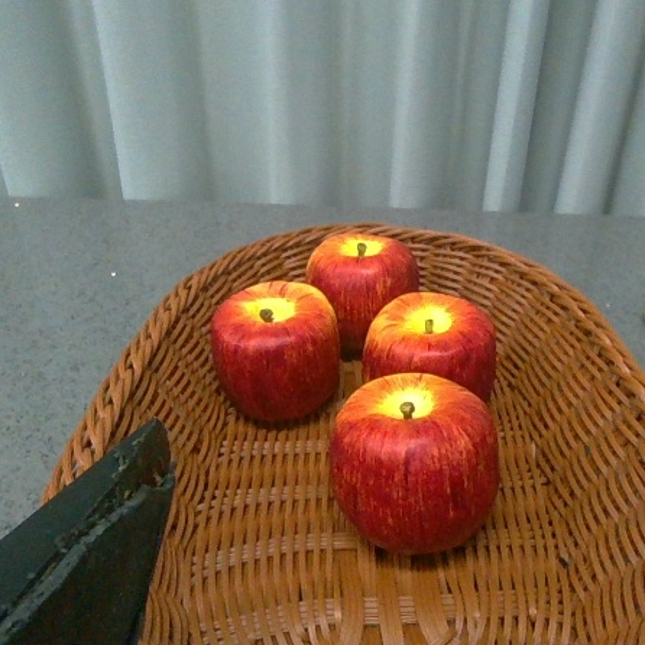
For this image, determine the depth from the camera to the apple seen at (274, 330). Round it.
28 centimeters
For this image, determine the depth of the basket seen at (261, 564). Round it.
24 centimeters
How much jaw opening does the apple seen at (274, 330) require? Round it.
6 centimeters
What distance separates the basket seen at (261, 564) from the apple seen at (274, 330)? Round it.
10 centimeters
